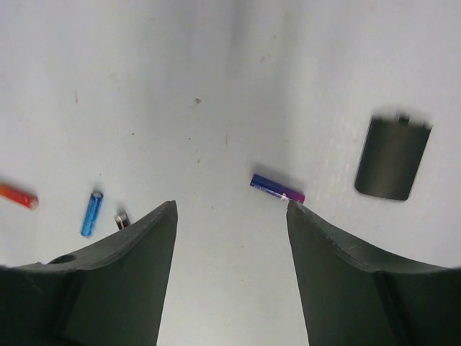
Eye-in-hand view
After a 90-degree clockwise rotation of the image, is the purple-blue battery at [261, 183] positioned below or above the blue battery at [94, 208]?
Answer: below
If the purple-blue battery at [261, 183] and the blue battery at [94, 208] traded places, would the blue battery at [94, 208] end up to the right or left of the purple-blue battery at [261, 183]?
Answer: right
